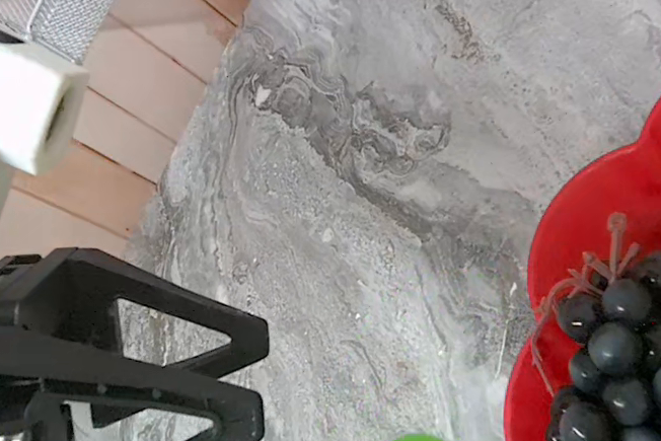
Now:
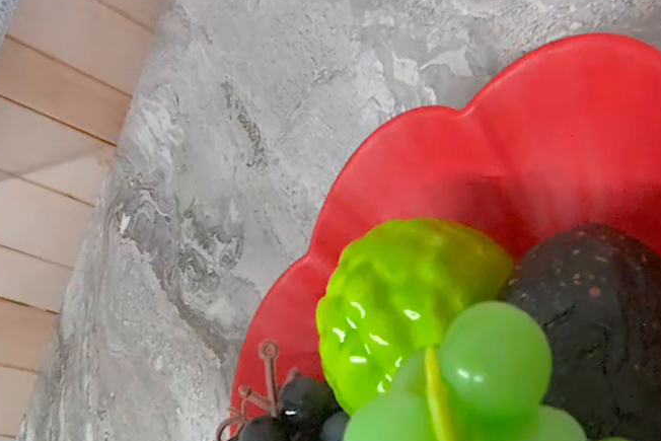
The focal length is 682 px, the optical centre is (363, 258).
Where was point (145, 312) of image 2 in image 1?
[303, 185]
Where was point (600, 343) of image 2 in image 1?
out of view
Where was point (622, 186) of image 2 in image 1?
out of view
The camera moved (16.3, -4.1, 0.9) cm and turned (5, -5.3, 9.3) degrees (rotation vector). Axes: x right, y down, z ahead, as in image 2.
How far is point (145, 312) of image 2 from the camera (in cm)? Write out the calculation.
Match in image 1: (303, 185)
Lens distortion: small
Corrected for the turn = (303, 185) rotated by (-5, 5.3, -9.3) degrees = (360, 250)
Disparity in x = 360 - 145 = 215 px
Pixels from centre = 360 - 363 = -3 px
Depth = (focal length * move right - pixels from centre * move ahead) / disparity = (682 * 16.3 - (-3) * 0.9) / 215 = (11116.6 - (-2.7)) / 215 = 11119.3 / 215 = 51.7 cm
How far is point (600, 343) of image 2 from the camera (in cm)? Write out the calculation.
Match in image 1: out of view, so can't triangulate
Depth by eye ≈ 16.7 cm
